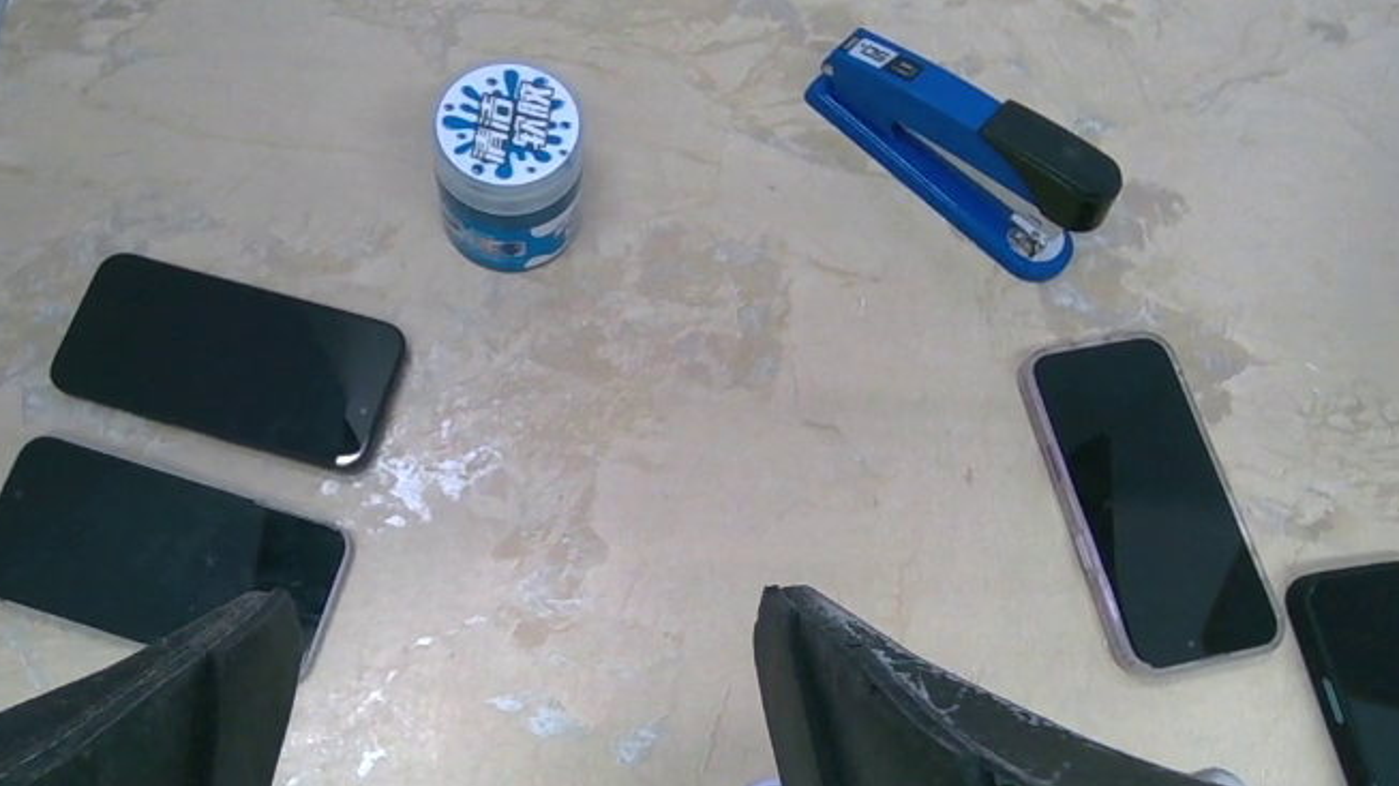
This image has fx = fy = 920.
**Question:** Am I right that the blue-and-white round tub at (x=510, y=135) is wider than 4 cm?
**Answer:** yep

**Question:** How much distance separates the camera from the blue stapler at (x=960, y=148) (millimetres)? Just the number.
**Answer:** 420

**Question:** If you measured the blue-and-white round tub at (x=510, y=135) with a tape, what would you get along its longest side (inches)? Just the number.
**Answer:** 3.4

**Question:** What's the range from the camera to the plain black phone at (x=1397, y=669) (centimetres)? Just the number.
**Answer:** 39.0

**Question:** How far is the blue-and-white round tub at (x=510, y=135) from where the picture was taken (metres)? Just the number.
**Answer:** 0.371

